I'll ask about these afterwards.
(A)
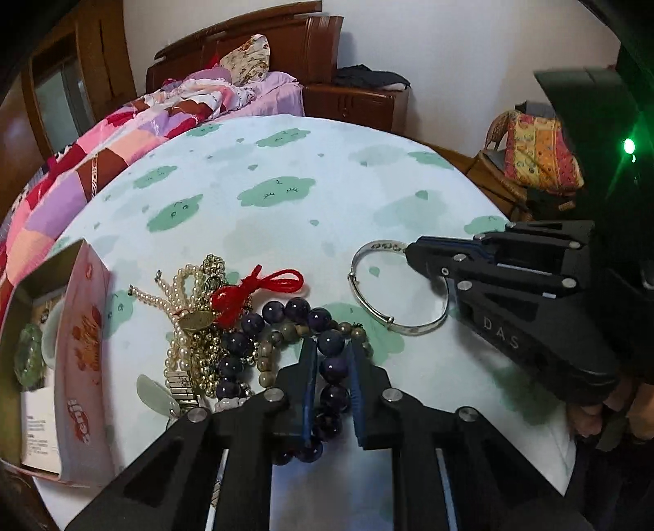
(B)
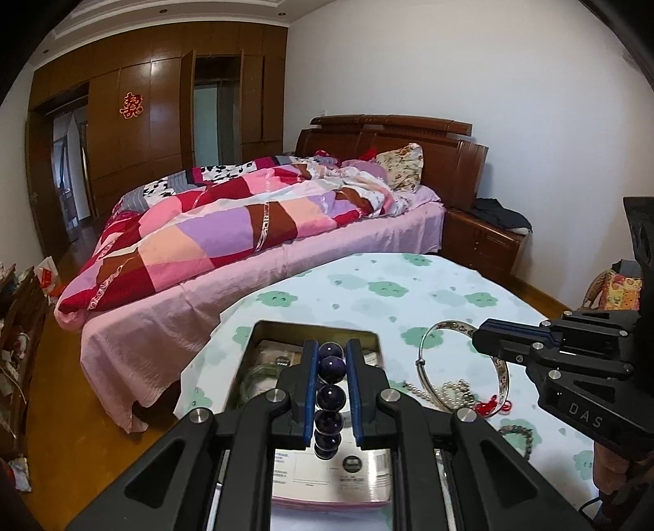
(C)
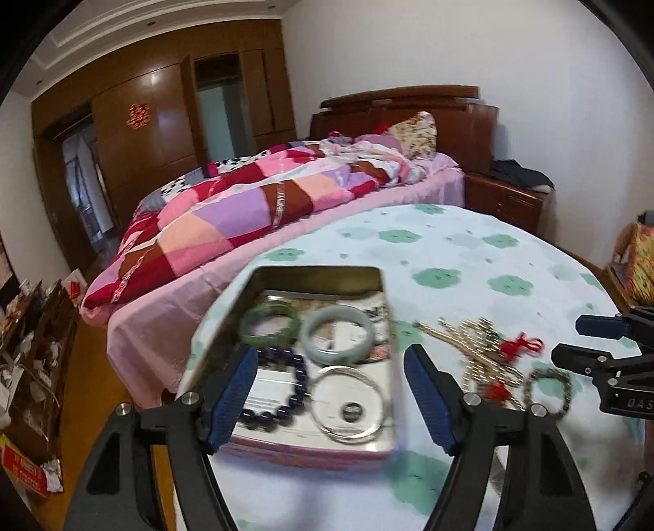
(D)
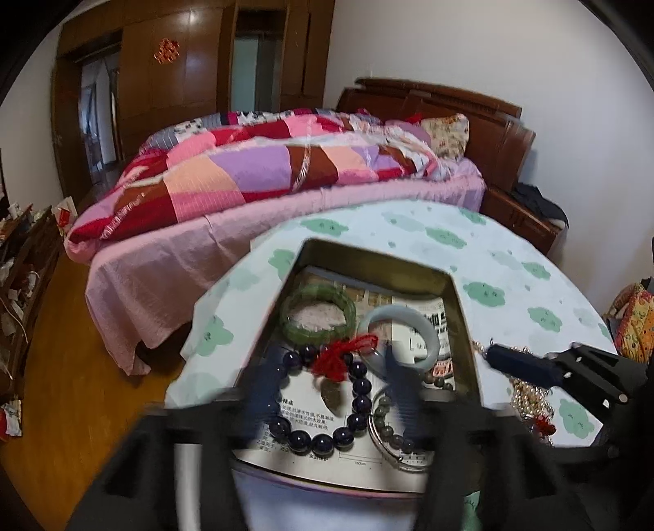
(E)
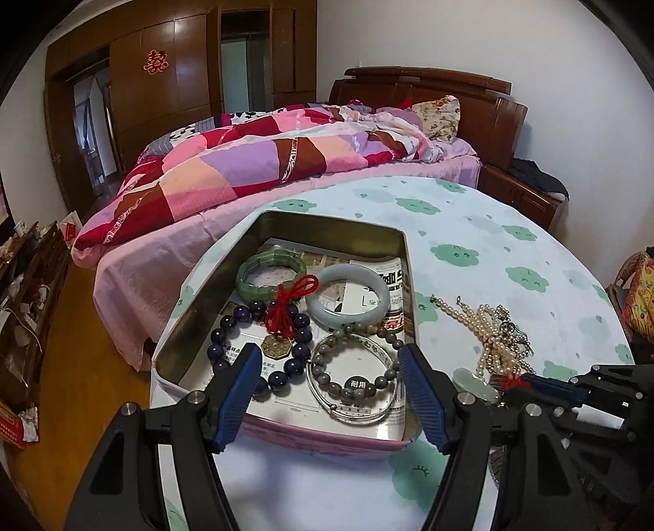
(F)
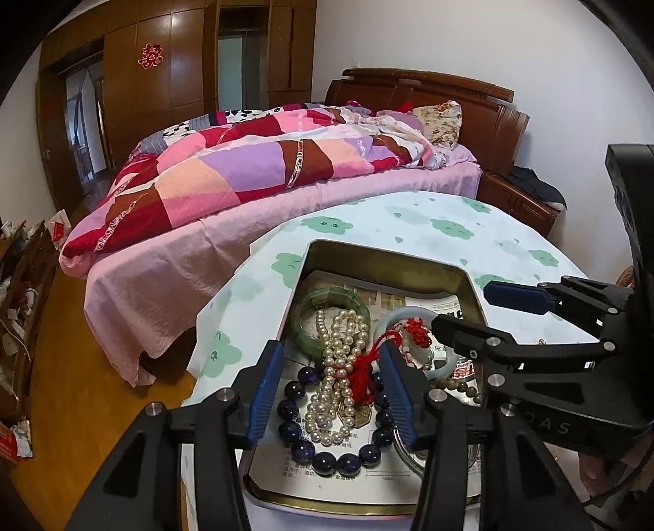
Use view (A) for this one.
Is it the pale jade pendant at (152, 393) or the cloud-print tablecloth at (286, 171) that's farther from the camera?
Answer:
The cloud-print tablecloth
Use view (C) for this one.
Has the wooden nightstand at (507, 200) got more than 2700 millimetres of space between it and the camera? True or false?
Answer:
False
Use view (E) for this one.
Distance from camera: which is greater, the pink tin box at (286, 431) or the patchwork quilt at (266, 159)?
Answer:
The patchwork quilt
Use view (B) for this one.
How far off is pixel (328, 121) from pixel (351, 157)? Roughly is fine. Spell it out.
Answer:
Six hundred fifty-four millimetres
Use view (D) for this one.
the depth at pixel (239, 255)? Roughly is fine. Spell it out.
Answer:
Seven hundred two millimetres
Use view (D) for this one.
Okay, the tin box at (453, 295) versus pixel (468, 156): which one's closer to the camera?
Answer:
The tin box at (453, 295)
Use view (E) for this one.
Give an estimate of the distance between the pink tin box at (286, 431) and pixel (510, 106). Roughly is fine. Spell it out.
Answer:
One thousand eight hundred forty-eight millimetres
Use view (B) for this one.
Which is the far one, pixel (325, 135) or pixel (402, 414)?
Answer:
Pixel (325, 135)
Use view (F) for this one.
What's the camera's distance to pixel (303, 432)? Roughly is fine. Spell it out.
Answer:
One hundred thirty-seven millimetres
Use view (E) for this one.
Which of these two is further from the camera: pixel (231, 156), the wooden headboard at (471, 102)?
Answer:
The wooden headboard at (471, 102)
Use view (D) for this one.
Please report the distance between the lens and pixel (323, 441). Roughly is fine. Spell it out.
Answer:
One hundred twenty-nine millimetres
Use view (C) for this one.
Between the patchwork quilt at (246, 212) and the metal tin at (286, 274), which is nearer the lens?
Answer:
The metal tin
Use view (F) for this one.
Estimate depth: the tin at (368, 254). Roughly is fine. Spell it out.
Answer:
Two hundred twenty-four millimetres
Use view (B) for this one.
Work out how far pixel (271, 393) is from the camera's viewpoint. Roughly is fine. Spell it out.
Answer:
Eighty millimetres
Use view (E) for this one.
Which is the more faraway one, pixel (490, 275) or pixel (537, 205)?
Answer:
Pixel (537, 205)
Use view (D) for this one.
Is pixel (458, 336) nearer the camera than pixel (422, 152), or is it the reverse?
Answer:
Pixel (458, 336)
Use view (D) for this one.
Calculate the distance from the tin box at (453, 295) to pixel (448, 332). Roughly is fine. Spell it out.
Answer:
Thirty-five millimetres
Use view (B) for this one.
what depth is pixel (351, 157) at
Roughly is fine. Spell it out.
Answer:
Two thousand forty-seven millimetres
